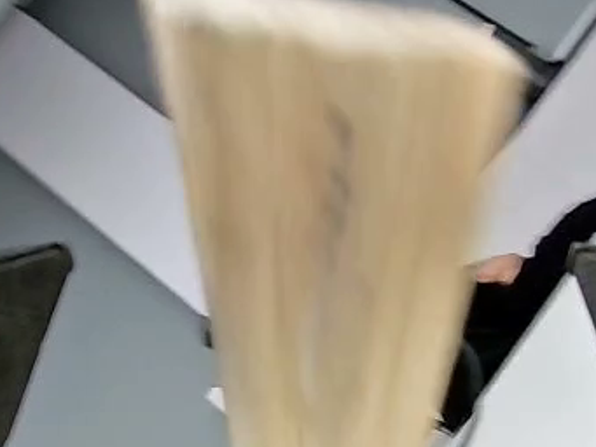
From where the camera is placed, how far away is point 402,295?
0.062 meters

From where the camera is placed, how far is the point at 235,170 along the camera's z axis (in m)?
0.055

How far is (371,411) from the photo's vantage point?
72mm

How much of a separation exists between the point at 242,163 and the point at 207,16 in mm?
14

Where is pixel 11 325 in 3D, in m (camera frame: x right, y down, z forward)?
(-0.039, 0.014, 0.071)

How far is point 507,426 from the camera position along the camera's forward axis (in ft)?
1.996

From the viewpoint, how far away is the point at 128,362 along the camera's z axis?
1.826 metres

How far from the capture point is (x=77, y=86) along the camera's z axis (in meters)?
2.025

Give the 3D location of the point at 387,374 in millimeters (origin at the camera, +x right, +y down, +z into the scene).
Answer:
(12, 20, 69)

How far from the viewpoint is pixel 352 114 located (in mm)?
54

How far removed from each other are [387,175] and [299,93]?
12 mm

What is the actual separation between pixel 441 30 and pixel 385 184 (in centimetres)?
1.9

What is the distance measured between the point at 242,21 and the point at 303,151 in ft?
0.045

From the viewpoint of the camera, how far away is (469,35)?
2.28 inches

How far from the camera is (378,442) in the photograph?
0.246 feet

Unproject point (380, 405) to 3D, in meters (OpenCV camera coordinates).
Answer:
(0.011, 0.025, 0.071)
